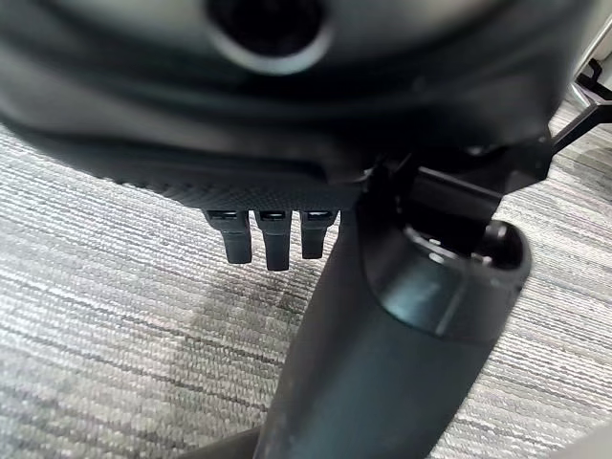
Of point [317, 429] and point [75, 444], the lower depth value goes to point [317, 429].
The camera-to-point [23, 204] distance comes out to 20.1 cm.
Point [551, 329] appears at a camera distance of 26.2 cm.
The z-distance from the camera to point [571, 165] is 59.9 cm.
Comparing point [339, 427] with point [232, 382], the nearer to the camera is point [339, 427].
